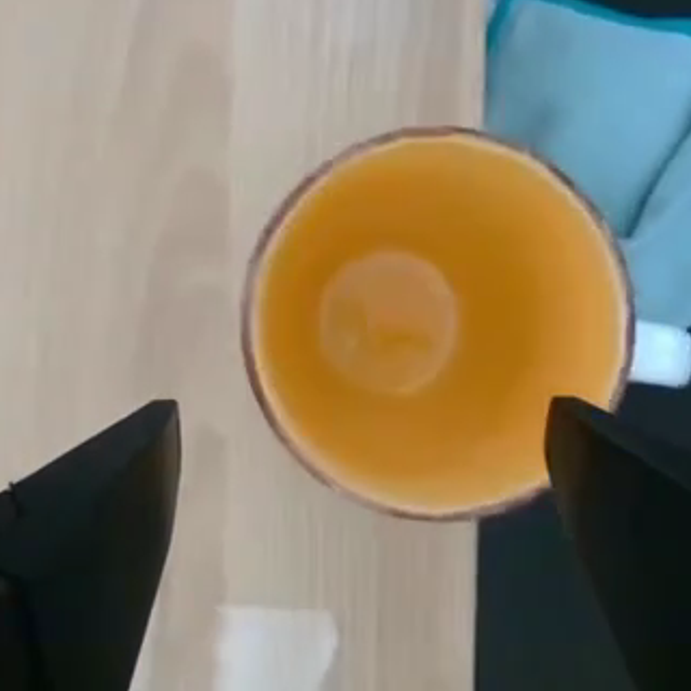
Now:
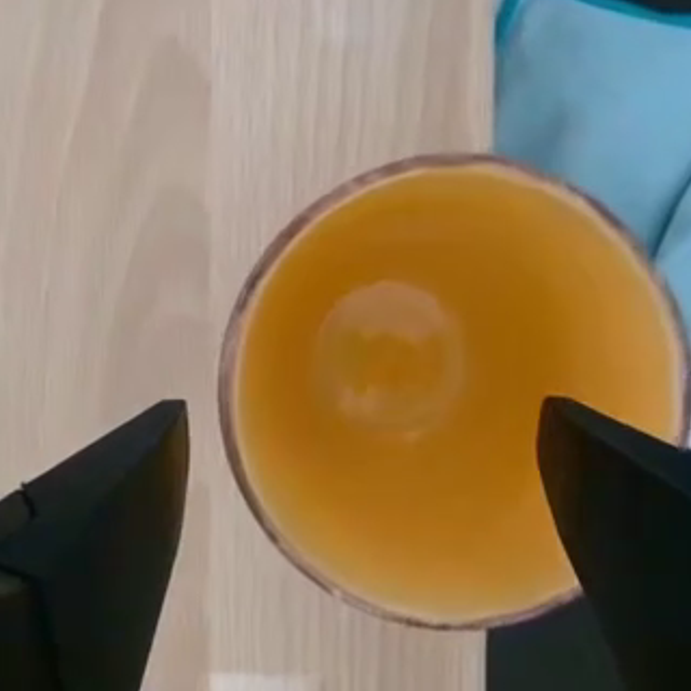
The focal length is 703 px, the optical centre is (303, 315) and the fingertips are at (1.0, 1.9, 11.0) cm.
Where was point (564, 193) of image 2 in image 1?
[529, 160]
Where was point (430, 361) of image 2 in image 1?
[426, 324]
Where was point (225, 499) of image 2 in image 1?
[243, 443]
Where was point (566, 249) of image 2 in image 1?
[534, 215]
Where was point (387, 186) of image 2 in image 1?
[377, 155]
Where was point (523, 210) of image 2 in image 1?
[496, 178]
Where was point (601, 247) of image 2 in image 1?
[563, 212]
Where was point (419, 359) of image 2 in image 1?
[417, 321]
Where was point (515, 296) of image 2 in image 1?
[494, 258]
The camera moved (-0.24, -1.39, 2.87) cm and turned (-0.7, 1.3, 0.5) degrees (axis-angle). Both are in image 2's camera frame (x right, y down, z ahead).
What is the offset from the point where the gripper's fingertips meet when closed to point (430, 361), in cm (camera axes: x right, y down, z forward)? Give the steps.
Same point in image 1: (426, 324)
Lens distortion: small
Without the rotation = (426, 324) rotated by (0.7, -1.3, -0.5) degrees = (410, 314)
Disparity in y = 314 - 361 = -47 px
Pixels from centre = 314 - 315 = -1 px
Depth = (focal length × move down - pixels from centre × move ahead) / disparity = (703 × (-1.39) - (-1) × 2.87) / (-47) = (-977.17 - (-2.87)) / (-47) = -974.3 / (-47) = 20.7 cm
Right of the camera = (x - centre x) × depth / focal length = (430 - 303) × 20.7 / 703 = 3.7 cm
Down from the camera = (y - centre y) × depth / focal length = (361 - 315) × 20.7 / 703 = 1.4 cm
Offset = (right, down, depth) - fingertips = (3.7, 1.4, 20.7) - (1.0, 1.9, 11.0) = (2.7, -0.5, 9.7) cm
Would the fingertips close on that exact spot? no
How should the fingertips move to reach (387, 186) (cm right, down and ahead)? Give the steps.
Same point in image 1: (377, 155)
Lens distortion: small
Without the rotation = (377, 155) rotated by (0.7, -1.3, -0.5) degrees = (360, 146)
Disparity in y = 146 - 186 = -40 px
Pixels from centre = 146 - 315 = -169 px
Depth = (focal length × move down - pixels from centre × move ahead) / disparity = (703 × (-1.39) - (-169) × 2.87) / (-40) = (-977.17 - (-485.03)) / (-40) = -492.14 / (-40) = 12.3 cm
Right of the camera = (x - centre x) × depth / focal length = (387 - 303) × 12.3 / 703 = 1.5 cm
Down from the camera = (y - centre y) × depth / focal length = (186 - 315) × 12.3 / 703 = -2.3 cm
Offset = (right, down, depth) - fingertips = (1.5, -2.3, 12.3) - (1.0, 1.9, 11.0) = (0.5, -4.2, 1.3) cm
Would the fingertips close on that exact spot? no
